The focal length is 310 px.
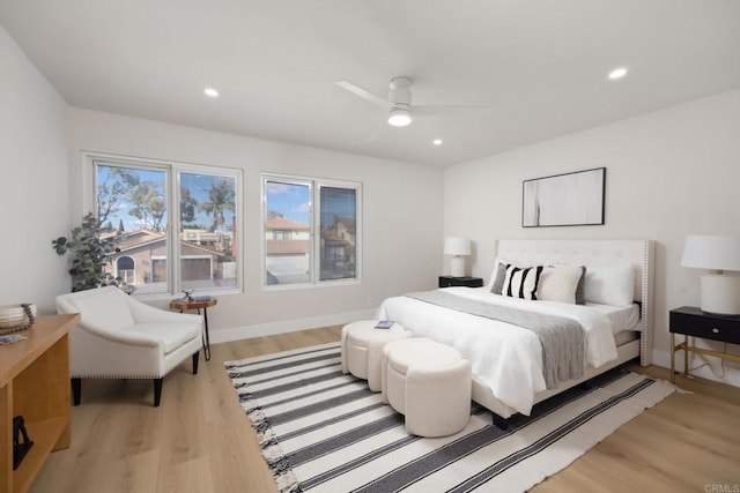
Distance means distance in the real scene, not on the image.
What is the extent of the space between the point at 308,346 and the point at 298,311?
751 millimetres

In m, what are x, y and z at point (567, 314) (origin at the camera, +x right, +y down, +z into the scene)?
(1.63, 0.56, 2.53)

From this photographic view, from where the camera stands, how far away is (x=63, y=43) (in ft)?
6.62

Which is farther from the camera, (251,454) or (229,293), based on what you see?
(229,293)

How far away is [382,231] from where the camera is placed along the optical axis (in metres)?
4.82

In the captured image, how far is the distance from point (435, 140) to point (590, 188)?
1858 millimetres

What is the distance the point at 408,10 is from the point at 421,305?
2281mm

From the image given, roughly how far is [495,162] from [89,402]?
516 centimetres

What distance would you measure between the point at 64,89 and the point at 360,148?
297cm

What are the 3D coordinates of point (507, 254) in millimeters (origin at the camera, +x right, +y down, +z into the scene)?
(1889, 112, 4207)

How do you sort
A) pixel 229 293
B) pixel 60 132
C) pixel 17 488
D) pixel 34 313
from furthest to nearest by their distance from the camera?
1. pixel 229 293
2. pixel 60 132
3. pixel 34 313
4. pixel 17 488

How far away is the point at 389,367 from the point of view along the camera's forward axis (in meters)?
2.18

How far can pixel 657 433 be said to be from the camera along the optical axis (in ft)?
6.48

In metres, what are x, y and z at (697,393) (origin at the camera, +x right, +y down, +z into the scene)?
(2.66, 1.19, 2.48)

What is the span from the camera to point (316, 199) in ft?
14.2

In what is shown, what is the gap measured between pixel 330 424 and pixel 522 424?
4.28ft

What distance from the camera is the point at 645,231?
3082mm

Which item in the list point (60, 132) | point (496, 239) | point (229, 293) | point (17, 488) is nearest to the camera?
point (17, 488)

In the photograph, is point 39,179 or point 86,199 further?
point 86,199

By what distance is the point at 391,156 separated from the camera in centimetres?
466

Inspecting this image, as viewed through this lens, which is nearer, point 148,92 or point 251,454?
point 251,454

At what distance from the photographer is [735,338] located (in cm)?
229

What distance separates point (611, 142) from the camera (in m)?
3.29
